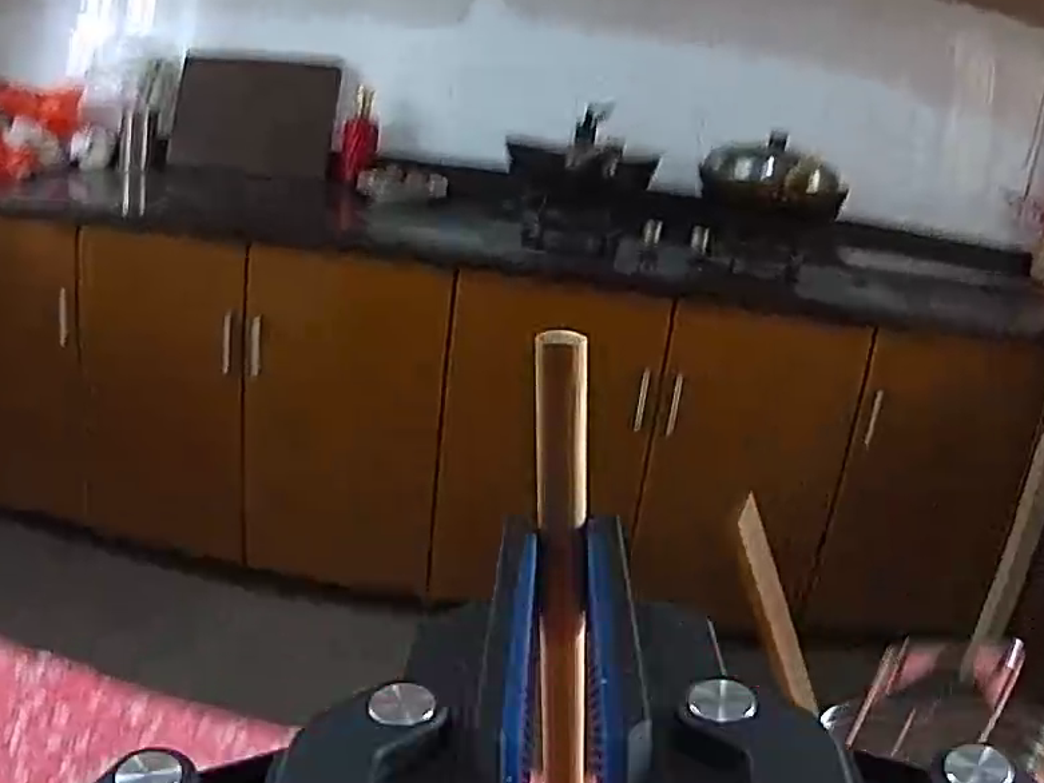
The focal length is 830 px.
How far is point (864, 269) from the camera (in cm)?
172.8
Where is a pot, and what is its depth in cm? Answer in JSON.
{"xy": [749, 175], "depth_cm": 155.4}
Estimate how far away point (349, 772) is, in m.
0.065
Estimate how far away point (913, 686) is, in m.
0.341
